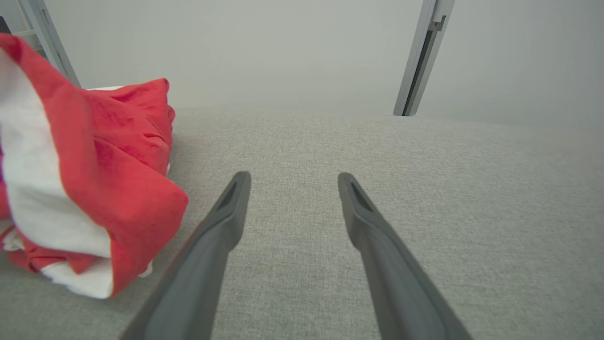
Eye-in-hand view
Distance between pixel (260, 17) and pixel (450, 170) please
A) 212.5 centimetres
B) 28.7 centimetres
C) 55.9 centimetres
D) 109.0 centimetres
C)
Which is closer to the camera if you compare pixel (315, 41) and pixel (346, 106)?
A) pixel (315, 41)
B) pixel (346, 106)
A)
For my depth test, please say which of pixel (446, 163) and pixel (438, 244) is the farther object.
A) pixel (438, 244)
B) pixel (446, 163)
B)
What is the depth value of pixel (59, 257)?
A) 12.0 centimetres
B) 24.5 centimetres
A)
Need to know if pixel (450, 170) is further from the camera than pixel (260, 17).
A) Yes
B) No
B)
